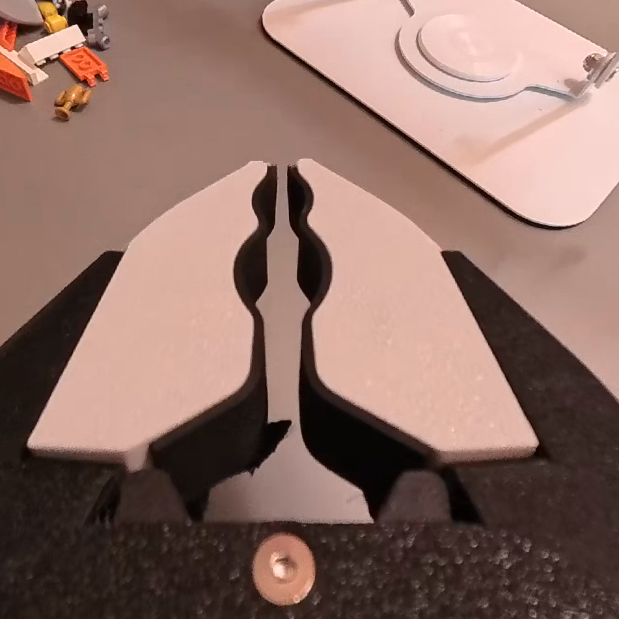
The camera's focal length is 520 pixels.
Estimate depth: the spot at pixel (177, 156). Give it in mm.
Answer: around 248 millimeters
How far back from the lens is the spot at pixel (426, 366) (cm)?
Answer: around 7.9 centimeters
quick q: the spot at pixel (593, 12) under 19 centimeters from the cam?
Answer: no
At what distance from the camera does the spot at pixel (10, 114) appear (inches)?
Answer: around 9.6 inches
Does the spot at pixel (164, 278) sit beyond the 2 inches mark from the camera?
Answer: yes
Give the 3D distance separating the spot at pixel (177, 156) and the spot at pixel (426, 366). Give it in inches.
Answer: around 8.1 inches
